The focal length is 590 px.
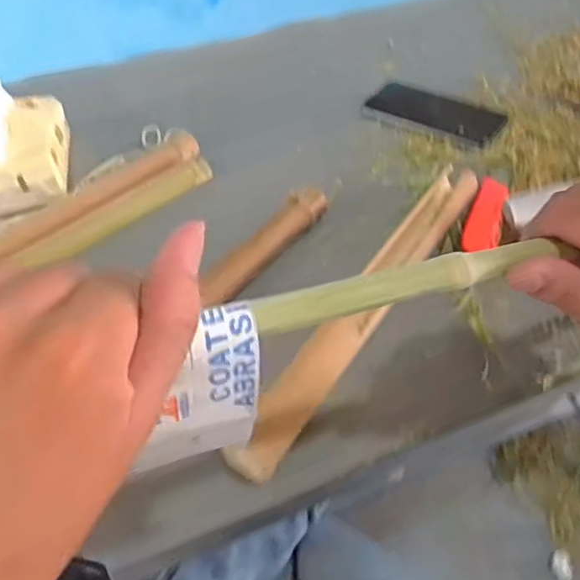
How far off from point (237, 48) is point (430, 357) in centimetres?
47.2

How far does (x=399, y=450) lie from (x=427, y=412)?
36mm

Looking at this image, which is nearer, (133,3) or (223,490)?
(223,490)

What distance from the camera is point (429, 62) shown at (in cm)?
75.7

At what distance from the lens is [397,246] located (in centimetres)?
47.8

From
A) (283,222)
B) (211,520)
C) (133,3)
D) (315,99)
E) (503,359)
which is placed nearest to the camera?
(211,520)

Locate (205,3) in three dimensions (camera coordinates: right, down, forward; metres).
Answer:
(-0.185, -0.623, 1.233)

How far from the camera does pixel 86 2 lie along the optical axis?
3.743 ft

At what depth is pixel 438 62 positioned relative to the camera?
75.0 centimetres

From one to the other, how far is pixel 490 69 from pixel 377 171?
0.831 feet

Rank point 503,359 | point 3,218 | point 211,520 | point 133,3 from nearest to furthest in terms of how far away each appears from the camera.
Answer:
point 211,520
point 503,359
point 3,218
point 133,3

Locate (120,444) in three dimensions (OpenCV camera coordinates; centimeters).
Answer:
(-4.8, 4.3, 18.8)

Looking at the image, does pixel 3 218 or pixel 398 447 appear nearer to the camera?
pixel 398 447

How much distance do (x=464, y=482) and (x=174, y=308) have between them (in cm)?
110.7

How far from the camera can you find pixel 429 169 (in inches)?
23.25

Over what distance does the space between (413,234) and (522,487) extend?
0.946m

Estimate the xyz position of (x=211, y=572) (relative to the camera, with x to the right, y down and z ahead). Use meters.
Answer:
(-0.064, 0.241, 0.569)

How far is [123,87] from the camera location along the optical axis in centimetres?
72.9

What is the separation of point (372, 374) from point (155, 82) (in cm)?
48.6

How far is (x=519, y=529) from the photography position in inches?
44.66

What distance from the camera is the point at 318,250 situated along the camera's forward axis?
52.4 centimetres

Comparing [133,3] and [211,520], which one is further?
[133,3]

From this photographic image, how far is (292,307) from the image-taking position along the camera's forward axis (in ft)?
0.773
